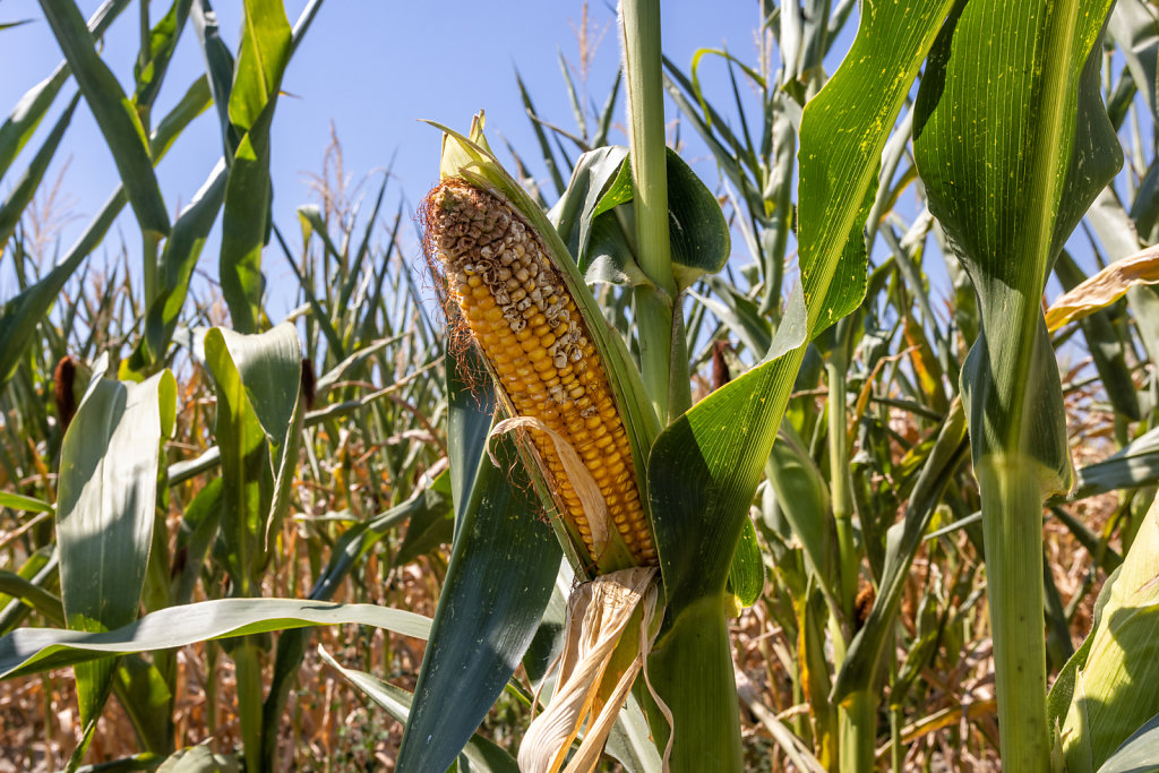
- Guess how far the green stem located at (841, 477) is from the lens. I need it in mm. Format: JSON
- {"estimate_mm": 831}
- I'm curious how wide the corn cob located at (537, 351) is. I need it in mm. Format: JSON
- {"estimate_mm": 45}
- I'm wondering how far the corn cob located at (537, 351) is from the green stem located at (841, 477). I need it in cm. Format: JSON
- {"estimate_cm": 48}
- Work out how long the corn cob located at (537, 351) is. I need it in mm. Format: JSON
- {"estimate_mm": 193}
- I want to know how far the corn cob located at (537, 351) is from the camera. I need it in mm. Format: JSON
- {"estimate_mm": 432}
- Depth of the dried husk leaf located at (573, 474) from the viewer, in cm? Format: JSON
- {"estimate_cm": 44}
